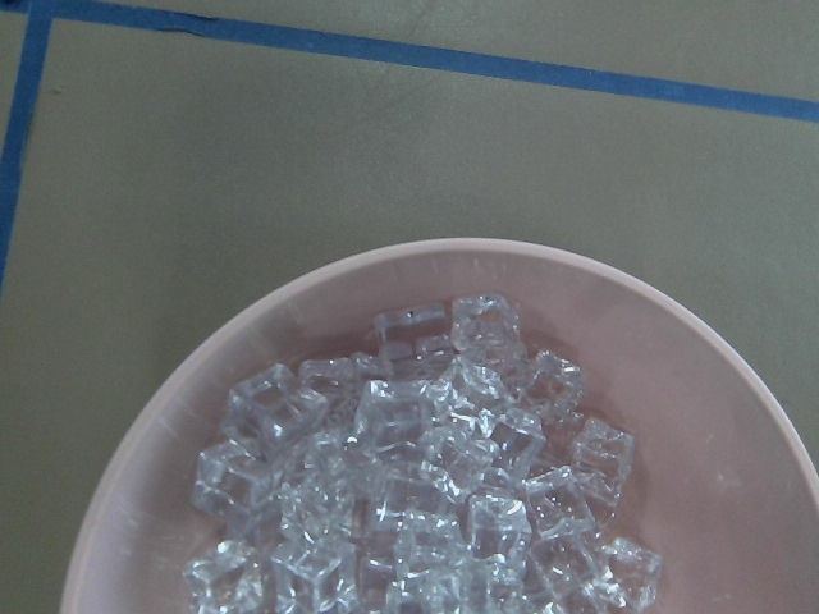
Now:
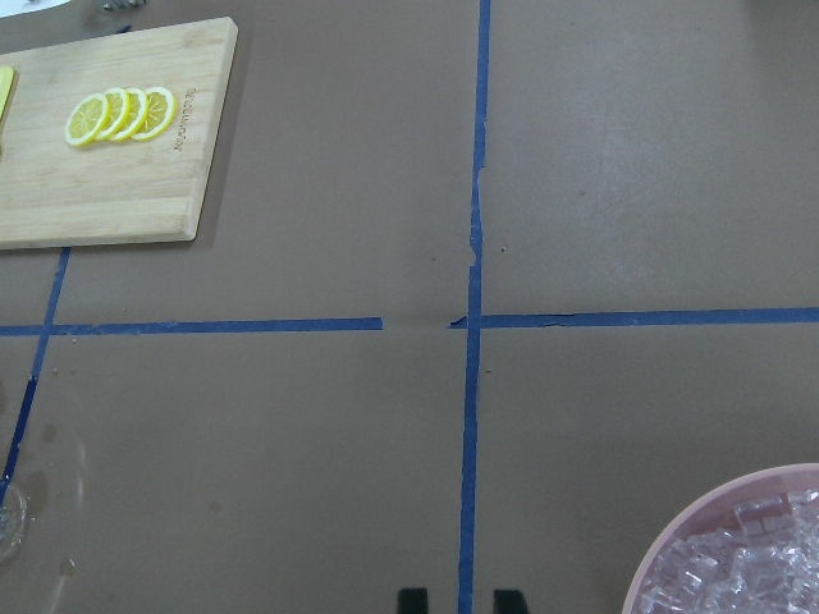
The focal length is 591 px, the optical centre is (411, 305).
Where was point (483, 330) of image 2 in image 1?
[57, 21]
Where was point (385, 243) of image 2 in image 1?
out of view
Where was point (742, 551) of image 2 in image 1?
[372, 386]
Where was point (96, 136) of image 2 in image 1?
out of view
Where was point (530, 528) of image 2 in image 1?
[90, 349]
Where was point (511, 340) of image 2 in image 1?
[103, 46]
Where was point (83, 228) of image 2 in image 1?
out of view
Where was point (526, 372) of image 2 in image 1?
[121, 102]
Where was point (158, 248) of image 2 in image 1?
out of view
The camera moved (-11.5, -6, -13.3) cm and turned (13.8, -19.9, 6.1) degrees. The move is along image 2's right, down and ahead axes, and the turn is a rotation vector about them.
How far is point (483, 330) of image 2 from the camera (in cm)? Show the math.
In image 1: (57, 21)
Lens distortion: small
With the camera's turn undone = (57, 21) rotated by (-13.8, 19.9, -6.1) degrees = (295, 227)
Shift in x = 295 − 483 = -188 px
Pixels from centre = 295 − 411 = -116 px
Depth = (focal length × move right − pixels from centre × move ahead) / shift = (591 × (-11.5) − (-116) × (-13.3)) / (-188) = (-6796.5 − 1542.8) / (-188) = -8339.3 / (-188) = 44.4 cm
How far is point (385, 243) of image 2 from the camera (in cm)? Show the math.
In image 1: out of view, so can't triangulate
Estimated depth ≈ 48.5 cm
